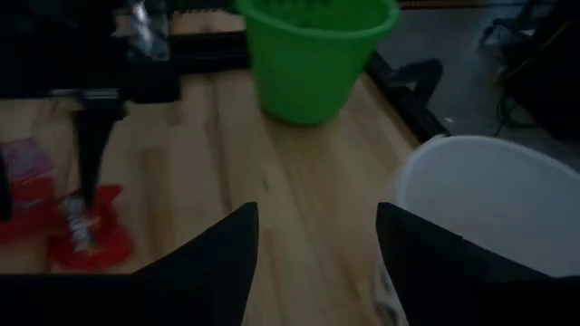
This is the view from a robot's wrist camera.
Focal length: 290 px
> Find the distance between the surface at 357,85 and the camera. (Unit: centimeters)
42.4 cm.
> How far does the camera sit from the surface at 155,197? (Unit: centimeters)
27.7 cm.
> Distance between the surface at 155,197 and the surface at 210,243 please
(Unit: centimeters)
23.3 cm.
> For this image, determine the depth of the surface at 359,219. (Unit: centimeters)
28.5 cm.
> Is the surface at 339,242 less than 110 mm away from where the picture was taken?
No.
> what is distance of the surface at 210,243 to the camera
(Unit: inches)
2.8 in.
